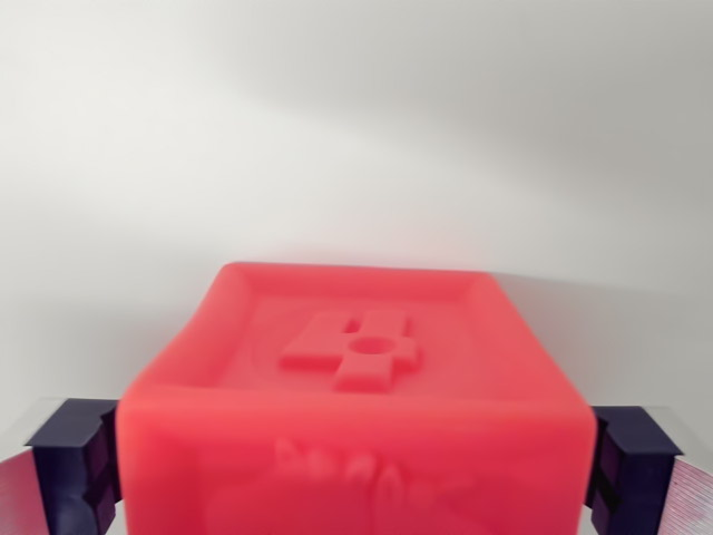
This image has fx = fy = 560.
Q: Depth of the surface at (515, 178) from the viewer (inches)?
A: 4.2 in
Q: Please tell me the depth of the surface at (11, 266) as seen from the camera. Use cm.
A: 11.2 cm
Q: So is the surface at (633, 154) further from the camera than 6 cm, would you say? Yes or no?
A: Yes
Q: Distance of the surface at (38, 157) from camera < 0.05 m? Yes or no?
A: No
